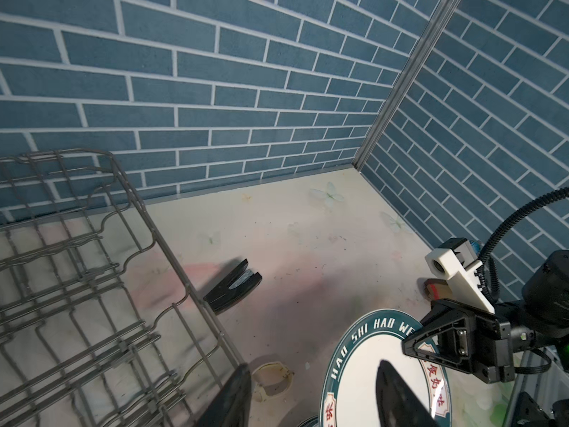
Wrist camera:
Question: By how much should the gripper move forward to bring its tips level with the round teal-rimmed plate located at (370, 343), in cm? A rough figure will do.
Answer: 11

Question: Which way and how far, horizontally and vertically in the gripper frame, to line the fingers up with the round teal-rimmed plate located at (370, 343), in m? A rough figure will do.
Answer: right 0.06 / down 0.13

